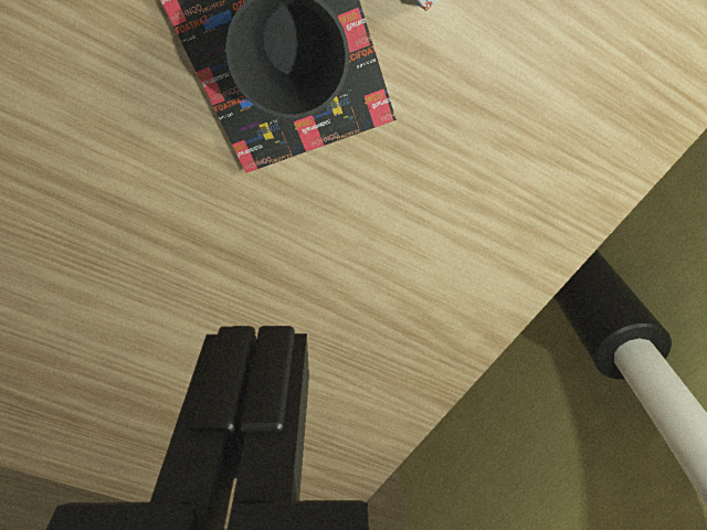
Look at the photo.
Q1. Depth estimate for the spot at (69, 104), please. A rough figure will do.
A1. Around 46 centimeters

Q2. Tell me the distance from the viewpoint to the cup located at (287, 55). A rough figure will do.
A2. Around 42 centimeters

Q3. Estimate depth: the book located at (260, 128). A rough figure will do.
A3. Around 46 centimeters

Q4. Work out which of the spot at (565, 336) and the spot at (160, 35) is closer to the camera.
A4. The spot at (160, 35)

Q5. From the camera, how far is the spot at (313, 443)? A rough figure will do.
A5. Around 71 centimeters

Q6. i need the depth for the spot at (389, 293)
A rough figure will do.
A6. Around 57 centimeters

